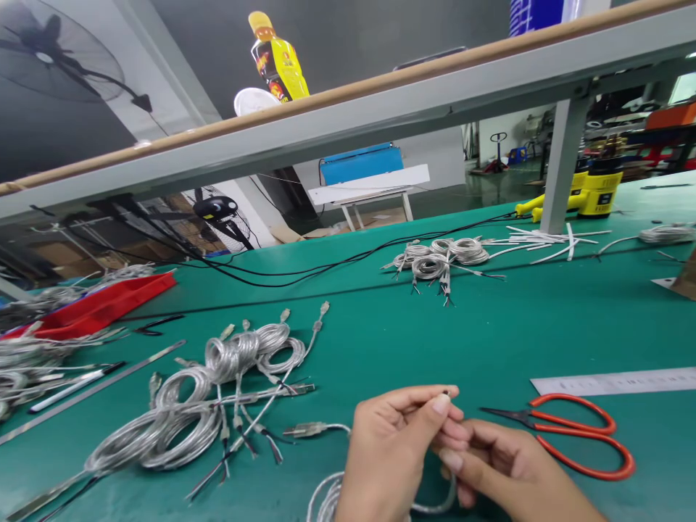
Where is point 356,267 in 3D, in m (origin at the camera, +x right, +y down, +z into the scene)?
(0.033, 0.025, 0.720)

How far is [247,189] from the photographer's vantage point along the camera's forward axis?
2790mm

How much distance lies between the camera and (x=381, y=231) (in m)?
0.950

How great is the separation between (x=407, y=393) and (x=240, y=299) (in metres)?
0.705

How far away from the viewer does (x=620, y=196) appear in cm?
75.1

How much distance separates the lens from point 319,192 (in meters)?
2.557

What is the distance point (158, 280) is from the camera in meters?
1.074

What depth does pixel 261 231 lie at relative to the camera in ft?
9.595

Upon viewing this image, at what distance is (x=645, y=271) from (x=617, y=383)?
342 mm

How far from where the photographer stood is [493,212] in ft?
2.803

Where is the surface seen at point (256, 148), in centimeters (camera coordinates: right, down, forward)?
(-10.2, -17.1, 26.9)

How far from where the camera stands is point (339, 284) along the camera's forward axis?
0.650m

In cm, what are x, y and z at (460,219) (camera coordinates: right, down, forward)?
(46.6, -22.9, 88.0)

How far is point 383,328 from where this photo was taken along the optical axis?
1.410 ft
